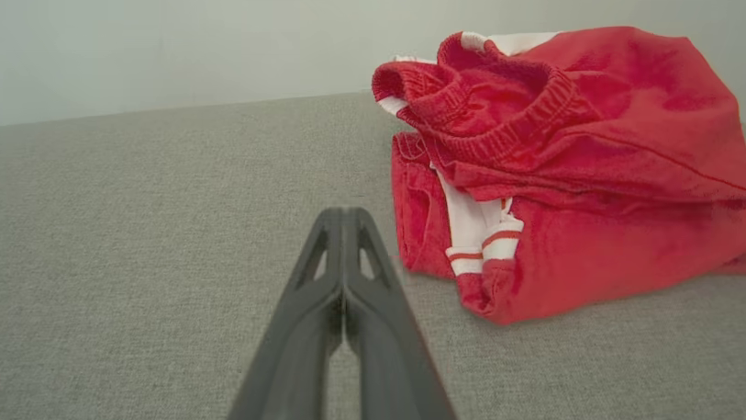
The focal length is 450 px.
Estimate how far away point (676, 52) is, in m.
0.25
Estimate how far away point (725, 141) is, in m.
0.22
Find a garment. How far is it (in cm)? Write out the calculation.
Location: (579, 166)
Opposite edges: (393, 195), (742, 130)
Size in pixels = sqrt((742 - 393)**2 + (195 - 130)**2) = 355 px
True size ~ 18.5 cm
Depth = focal length * true size / size in pixels = 450 * 18.5 / 355 = 23.5 cm
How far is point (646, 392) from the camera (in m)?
0.18
